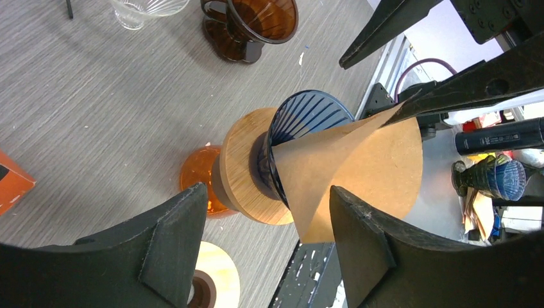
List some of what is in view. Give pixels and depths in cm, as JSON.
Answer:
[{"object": "dripper", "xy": [308, 119], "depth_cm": 22.2}, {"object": "coffee filter", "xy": [358, 167], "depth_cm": 16.8}]

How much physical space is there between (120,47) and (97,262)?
321 mm

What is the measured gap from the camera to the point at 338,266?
448mm

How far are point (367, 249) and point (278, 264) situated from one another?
1.064ft

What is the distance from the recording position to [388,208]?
0.542 feet

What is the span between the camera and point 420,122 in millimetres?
433

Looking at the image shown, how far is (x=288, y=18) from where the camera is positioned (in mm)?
365

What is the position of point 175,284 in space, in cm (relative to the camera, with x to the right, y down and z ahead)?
(-3.5, 4.7, 10.0)

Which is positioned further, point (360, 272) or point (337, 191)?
point (337, 191)

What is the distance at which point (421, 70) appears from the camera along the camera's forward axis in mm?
726

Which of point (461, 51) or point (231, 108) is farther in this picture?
point (461, 51)

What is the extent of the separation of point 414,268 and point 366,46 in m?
0.155

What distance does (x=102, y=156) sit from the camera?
0.284 meters

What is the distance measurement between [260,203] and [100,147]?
18.7 cm

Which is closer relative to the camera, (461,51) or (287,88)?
(287,88)

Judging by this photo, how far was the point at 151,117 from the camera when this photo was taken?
318 millimetres

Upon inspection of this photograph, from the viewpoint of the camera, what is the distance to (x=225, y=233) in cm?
35.0

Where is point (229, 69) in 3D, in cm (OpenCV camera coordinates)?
(-5.8, -12.0, 38.8)
